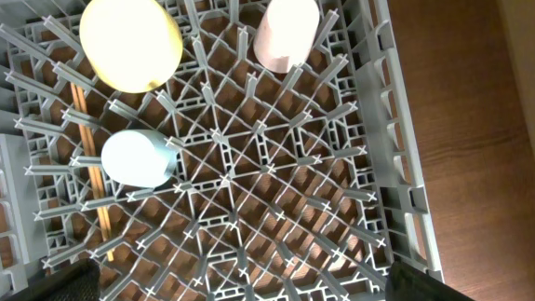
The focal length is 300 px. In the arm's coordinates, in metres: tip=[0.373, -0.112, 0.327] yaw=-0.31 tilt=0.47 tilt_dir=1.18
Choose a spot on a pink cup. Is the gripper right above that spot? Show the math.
Pink cup: pixel (286, 34)
Where the gripper would land: (232, 200)
Error right in the picture ~ 0.057 m
Error up in the picture ~ 0.189 m
Picture right, in the arm's axes = (cos(yaw), sin(yaw)) = (cos(-0.31), sin(-0.31)) = (0.952, -0.305)
Picture up, in the arm's axes = (-sin(yaw), cos(yaw)) = (0.305, 0.952)
Move = error right * picture right + error up * picture up = 0.057 * (0.952, -0.305) + 0.189 * (0.305, 0.952) = (0.112, 0.163) m
New position = tip + move = (0.373, -0.112) + (0.112, 0.163) = (0.485, 0.051) m
Length of the move = sqrt(0.112**2 + 0.163**2) = 0.198 m
Lined up (within 0.02 m)? 0.198 >= 0.02, so no
